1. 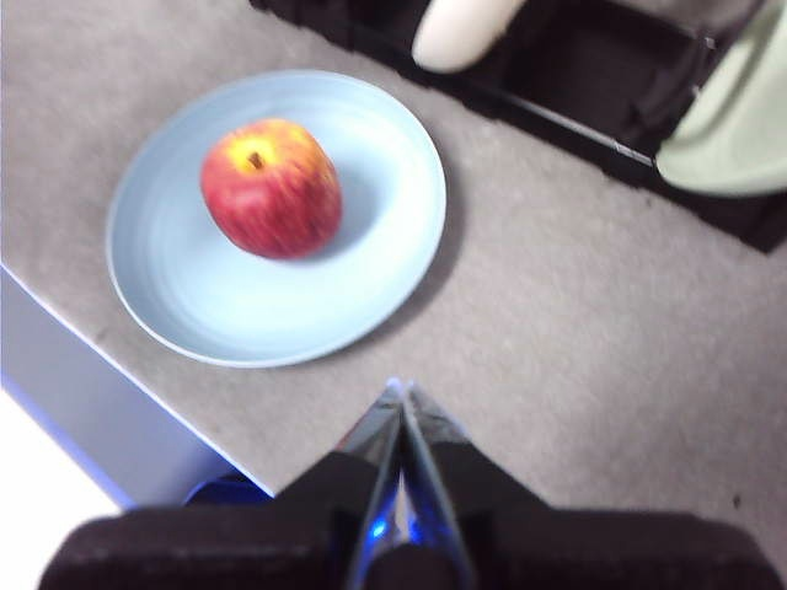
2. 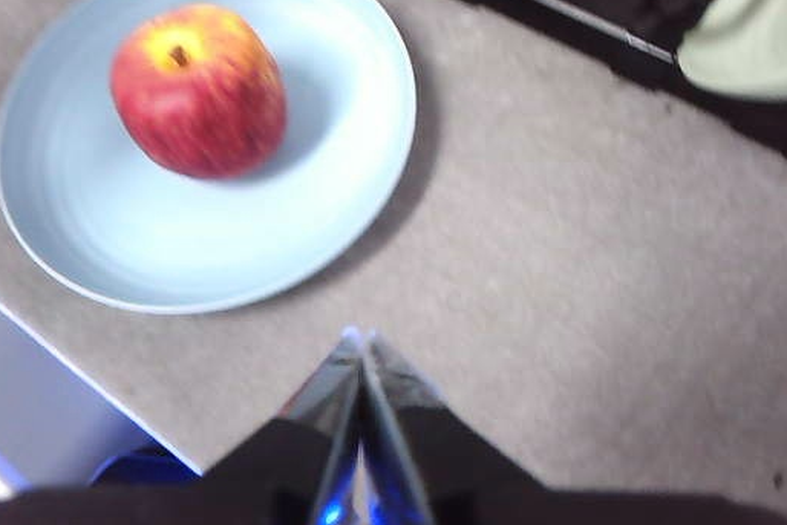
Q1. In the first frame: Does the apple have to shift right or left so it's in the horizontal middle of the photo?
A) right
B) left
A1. A

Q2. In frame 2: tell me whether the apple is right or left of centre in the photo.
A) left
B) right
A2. A

